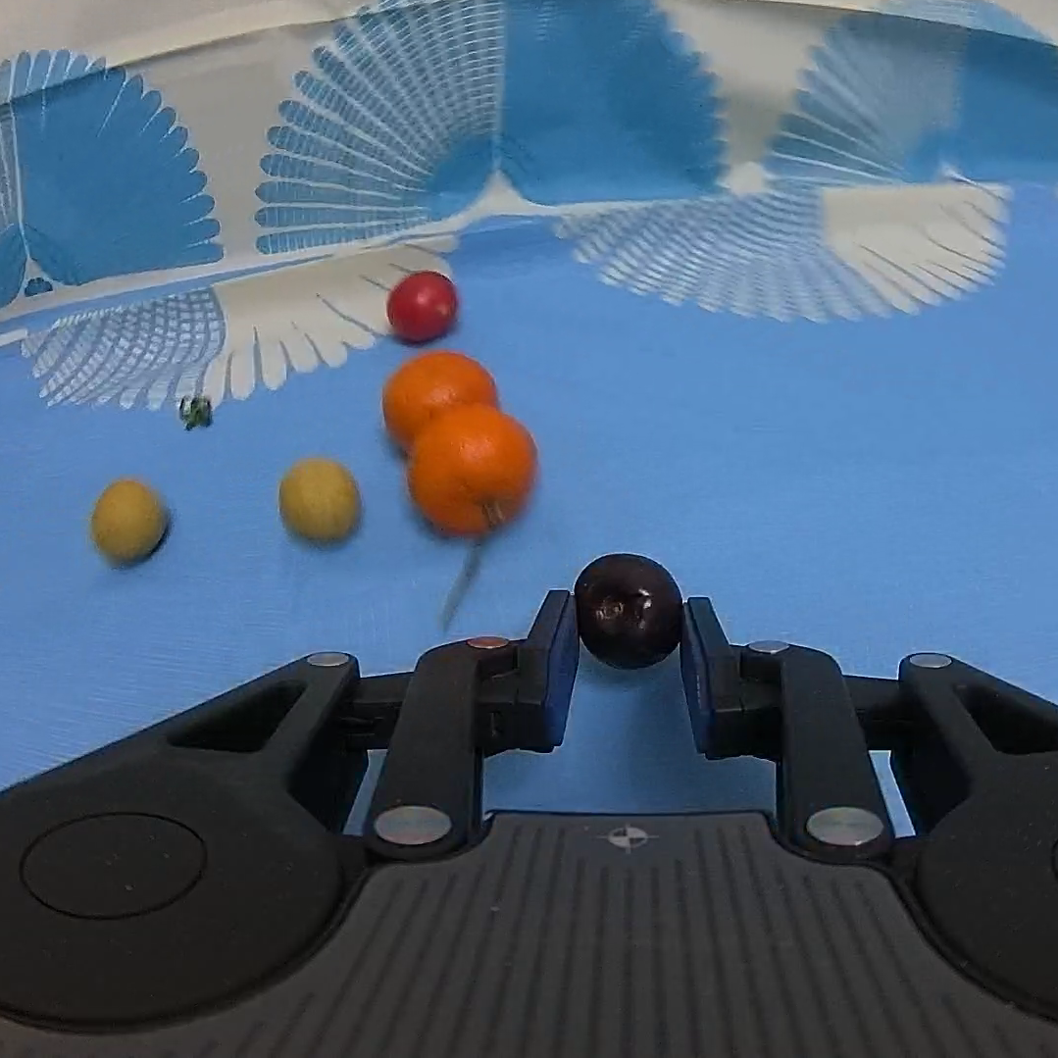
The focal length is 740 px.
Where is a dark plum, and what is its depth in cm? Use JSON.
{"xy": [627, 610], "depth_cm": 13.6}
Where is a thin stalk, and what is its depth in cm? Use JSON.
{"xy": [467, 568], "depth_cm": 20.4}
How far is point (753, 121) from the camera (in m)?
0.39
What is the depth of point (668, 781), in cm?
15.3
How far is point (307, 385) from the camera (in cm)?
27.6
